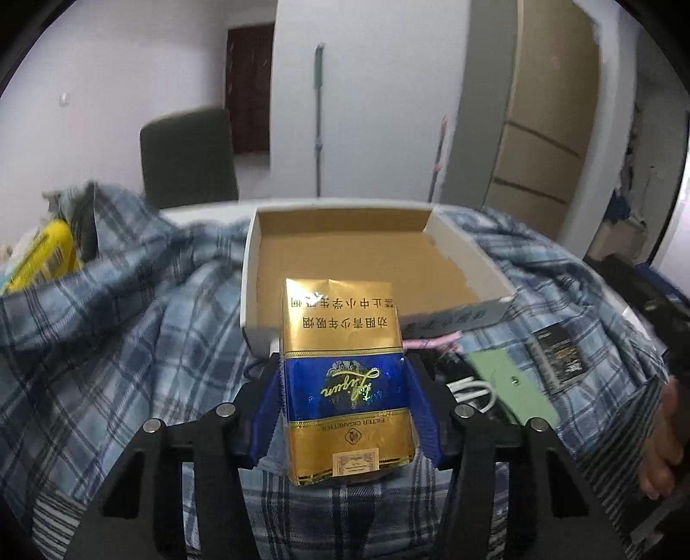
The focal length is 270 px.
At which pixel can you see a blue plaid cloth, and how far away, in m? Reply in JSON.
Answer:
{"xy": [130, 345], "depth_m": 0.157}

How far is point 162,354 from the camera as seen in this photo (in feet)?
0.564

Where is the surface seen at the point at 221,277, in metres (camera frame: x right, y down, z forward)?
(-0.121, -0.013, 0.242)

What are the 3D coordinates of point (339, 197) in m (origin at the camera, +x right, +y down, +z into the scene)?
(-0.026, -0.511, 1.399)

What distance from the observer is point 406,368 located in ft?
0.352

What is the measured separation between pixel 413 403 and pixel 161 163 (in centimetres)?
103.6

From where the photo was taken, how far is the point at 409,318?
0.189 metres

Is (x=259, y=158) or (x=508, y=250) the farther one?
(x=259, y=158)

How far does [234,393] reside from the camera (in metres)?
0.169

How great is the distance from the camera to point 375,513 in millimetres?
111

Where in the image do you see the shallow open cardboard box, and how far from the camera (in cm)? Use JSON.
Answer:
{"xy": [470, 259], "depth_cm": 28.1}

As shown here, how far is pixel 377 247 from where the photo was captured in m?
0.322

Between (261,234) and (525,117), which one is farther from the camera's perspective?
(525,117)

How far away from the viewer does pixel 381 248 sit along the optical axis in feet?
1.053

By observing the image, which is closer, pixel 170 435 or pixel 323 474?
pixel 170 435

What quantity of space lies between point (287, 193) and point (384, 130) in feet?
2.035

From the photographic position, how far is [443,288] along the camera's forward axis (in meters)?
0.275

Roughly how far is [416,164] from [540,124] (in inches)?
28.63

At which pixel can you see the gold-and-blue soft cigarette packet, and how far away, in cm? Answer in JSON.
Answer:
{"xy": [345, 379], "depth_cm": 10.1}

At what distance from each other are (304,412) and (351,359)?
28 millimetres
